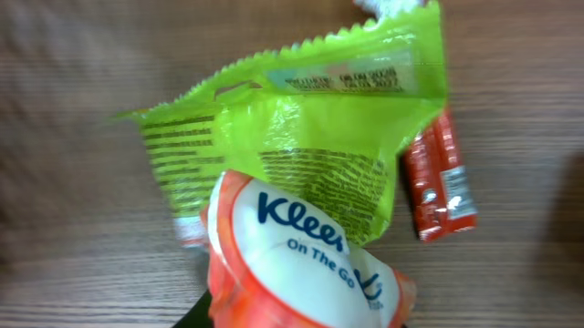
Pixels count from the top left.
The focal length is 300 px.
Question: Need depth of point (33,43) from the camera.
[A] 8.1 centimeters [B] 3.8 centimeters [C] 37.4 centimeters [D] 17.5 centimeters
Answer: [D] 17.5 centimeters

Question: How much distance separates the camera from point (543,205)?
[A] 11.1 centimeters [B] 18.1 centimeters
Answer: [B] 18.1 centimeters

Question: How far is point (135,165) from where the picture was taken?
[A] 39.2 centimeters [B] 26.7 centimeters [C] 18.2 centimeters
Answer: [C] 18.2 centimeters

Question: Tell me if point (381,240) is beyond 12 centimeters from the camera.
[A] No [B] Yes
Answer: [B] Yes

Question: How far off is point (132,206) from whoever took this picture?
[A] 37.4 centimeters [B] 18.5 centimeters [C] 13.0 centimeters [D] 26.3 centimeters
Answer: [B] 18.5 centimeters

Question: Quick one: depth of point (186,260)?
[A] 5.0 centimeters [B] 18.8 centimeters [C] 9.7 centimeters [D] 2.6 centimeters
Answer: [B] 18.8 centimeters

